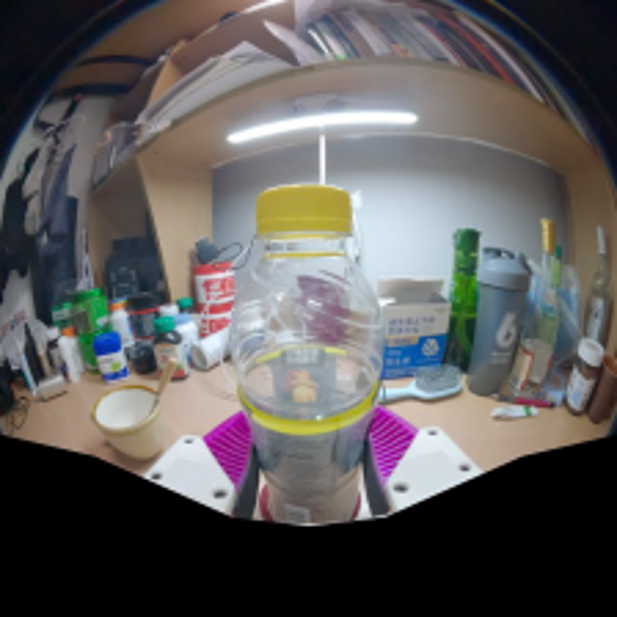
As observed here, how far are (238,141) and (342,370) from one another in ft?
1.760

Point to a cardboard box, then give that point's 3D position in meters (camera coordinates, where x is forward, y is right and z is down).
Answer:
[414, 331], at (0.350, 0.163, 0.039)

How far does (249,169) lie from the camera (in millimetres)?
634

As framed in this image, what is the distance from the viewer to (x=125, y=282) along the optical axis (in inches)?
20.20

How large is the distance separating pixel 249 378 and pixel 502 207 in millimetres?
668

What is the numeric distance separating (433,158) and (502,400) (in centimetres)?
55.3

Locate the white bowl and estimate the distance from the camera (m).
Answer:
[128,417], 0.211 m

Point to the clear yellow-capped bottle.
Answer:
[304,353]

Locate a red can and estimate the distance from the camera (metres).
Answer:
[216, 293], 0.522 metres

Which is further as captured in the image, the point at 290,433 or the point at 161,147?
the point at 161,147

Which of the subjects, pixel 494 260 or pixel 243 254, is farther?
pixel 243 254

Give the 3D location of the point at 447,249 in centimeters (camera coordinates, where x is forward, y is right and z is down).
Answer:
(50.5, 33.5, -14.1)

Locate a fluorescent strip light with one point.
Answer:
(326, 119)

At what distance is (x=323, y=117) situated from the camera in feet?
0.900

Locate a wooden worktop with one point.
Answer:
(84, 442)

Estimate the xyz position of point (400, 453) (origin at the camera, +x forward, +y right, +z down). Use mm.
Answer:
(80, 37, 59)

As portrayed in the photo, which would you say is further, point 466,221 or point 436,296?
point 466,221

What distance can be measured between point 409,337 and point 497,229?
1.322ft

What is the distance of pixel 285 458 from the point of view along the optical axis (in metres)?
0.081

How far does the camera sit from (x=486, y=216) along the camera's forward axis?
44.1cm

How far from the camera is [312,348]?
0.069 m

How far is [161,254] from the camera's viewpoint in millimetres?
464

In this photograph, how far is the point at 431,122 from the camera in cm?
29.5
